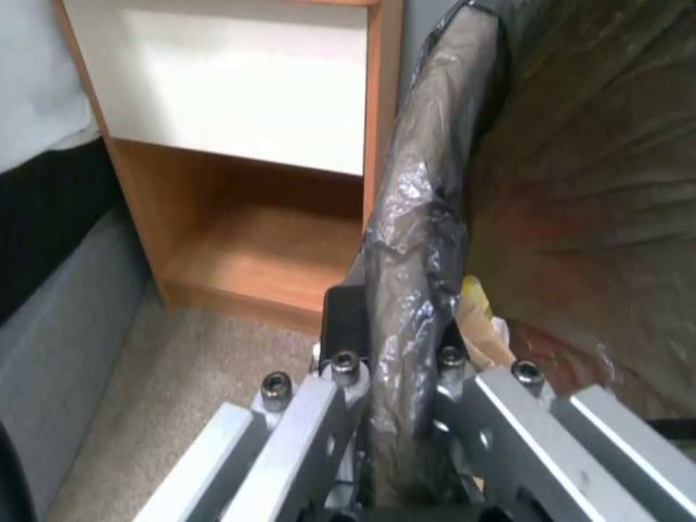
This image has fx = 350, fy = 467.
Query: Work out which of point (135, 47) and point (177, 277) is closer to the camera.
Result: Closer: point (135, 47)
Query: What depth would a depth sensor at the camera report for point (112, 302)?
Result: Roughly 22.6 inches.
Query: how far point (135, 47) from point (177, 277)
Result: approx 12.0 inches
